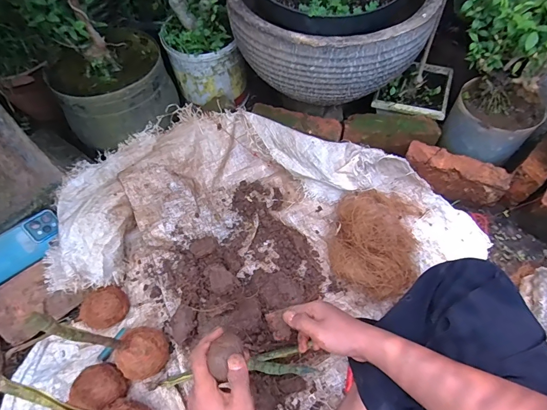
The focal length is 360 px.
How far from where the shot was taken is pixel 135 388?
1.987ft

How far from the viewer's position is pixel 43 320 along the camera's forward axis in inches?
16.50

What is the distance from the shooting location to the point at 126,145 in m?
0.758

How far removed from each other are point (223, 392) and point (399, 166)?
548 millimetres

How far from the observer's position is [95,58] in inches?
27.99

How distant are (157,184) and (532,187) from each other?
0.709 m

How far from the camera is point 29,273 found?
645mm

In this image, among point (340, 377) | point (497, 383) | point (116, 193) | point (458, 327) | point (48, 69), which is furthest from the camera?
point (48, 69)

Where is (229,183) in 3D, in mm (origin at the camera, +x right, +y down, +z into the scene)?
(-98, -48, 797)

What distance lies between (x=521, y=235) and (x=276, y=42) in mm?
607

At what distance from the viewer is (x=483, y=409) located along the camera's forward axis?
0.365m

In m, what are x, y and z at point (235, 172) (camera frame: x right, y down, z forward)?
(-0.084, -0.073, 0.803)

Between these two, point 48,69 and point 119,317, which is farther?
point 48,69

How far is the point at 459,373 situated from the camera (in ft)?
1.300

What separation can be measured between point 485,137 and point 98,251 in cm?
74.2

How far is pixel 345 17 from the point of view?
23.02 inches

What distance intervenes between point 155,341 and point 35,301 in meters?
0.249

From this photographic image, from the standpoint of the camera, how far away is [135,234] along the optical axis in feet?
2.455

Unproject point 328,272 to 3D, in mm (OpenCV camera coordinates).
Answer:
(106, 130, 691)

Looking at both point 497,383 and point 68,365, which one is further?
point 68,365

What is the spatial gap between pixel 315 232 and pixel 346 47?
34.9cm

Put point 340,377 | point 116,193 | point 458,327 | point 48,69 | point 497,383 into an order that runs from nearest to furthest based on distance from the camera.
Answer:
1. point 497,383
2. point 458,327
3. point 340,377
4. point 116,193
5. point 48,69

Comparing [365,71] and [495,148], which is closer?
[365,71]
